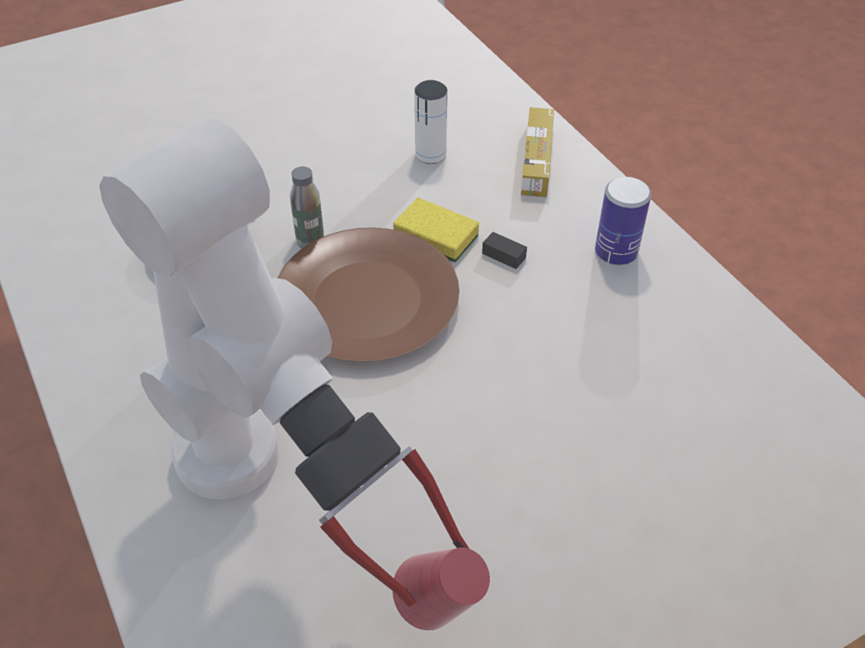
Q1. teleop here, will the cup near (441, 586) fit between the pads at 0.4 ft open? True or false?
A1. true

Q2. How far away does the cup near (441, 586) sit from the point where this was shot?
A2. Looks like 2.9 ft.

